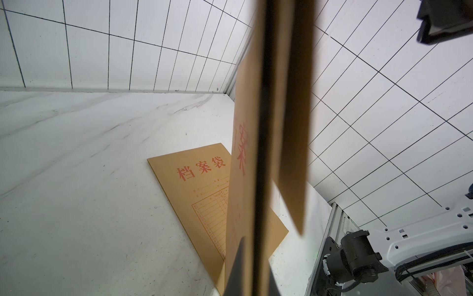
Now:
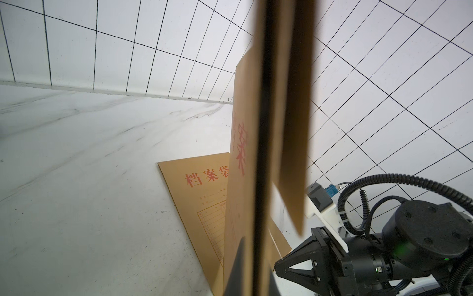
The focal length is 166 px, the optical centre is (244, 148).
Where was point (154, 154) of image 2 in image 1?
[143, 150]
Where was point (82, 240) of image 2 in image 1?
[74, 243]
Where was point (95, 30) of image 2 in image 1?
[64, 23]
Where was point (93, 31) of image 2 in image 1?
[62, 24]
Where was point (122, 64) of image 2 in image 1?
[99, 59]
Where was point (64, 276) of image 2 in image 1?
[58, 279]
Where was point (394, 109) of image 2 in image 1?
[384, 85]
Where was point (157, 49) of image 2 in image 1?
[135, 40]
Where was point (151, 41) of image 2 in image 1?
[128, 31]
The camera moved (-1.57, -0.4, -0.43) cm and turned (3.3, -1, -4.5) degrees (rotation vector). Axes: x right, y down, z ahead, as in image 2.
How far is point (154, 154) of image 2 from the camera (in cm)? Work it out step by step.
Match in image 1: (143, 150)
Lens distortion: small
With the camera's turn undone = (143, 150) rotated by (-3.3, 1, 4.5) degrees = (147, 152)
Shift in x = 147 - 154 = -7 px, too small to triangulate
Depth by eye ≈ 40.8 cm
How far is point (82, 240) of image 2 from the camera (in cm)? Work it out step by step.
Match in image 1: (74, 243)
Lens distortion: small, but non-square pixels can throw off triangulation
Depth by eye ≈ 24.6 cm
